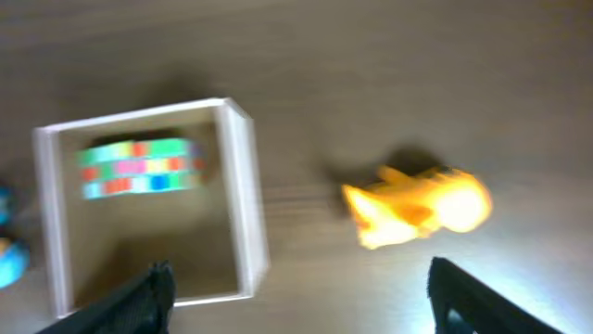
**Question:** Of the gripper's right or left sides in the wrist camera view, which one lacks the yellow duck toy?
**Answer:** Left.

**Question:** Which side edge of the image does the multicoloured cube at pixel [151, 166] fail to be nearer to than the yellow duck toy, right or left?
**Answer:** Right.

